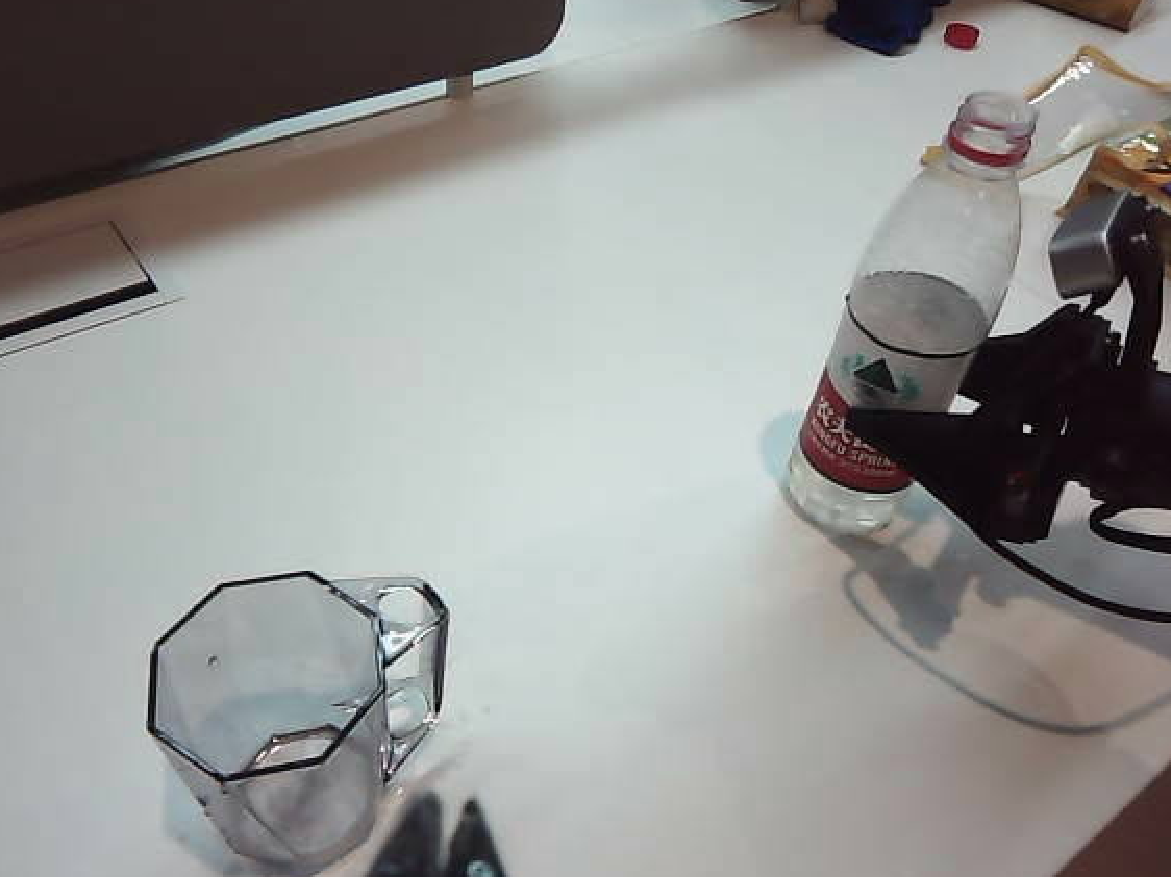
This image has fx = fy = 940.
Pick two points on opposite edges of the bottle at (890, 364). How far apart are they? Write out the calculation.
Physical span ≈ 22.5 cm
Edge pixels: (813, 519), (1023, 100)
Span in the image = √((1023 − 813)² + (519 − 100)²) = 469 px
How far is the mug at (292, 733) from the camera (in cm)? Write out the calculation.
Physical span ≈ 11.6 cm
Edge pixels: (283, 864), (304, 571)
Span in the image = √((304 − 283)² + (864 − 571)²) = 294 px
Distance from the camera = focal length × physical span / span in the image = 940 × 11.6 / 294 = 37.1 cm
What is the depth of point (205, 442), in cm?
53.3
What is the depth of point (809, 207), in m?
0.74
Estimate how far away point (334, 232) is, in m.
0.68
